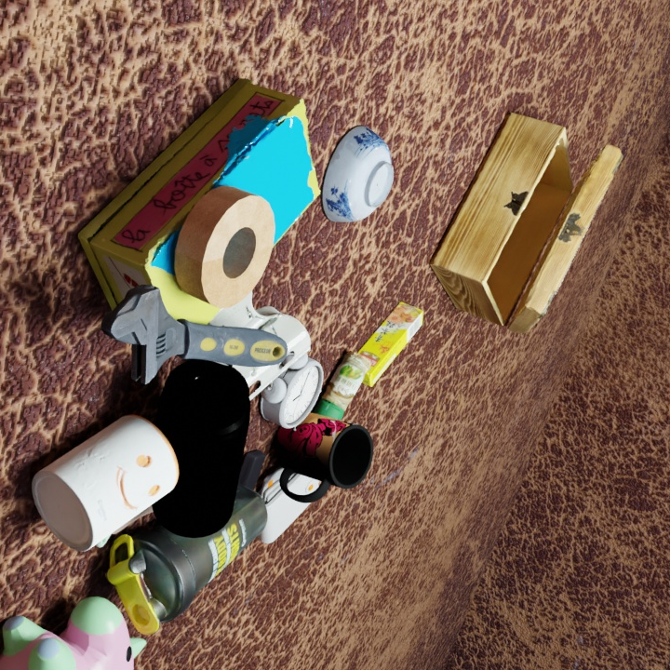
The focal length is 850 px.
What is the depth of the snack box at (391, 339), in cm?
124.6
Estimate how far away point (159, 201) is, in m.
0.70
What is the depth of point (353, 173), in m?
0.95
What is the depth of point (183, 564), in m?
0.90
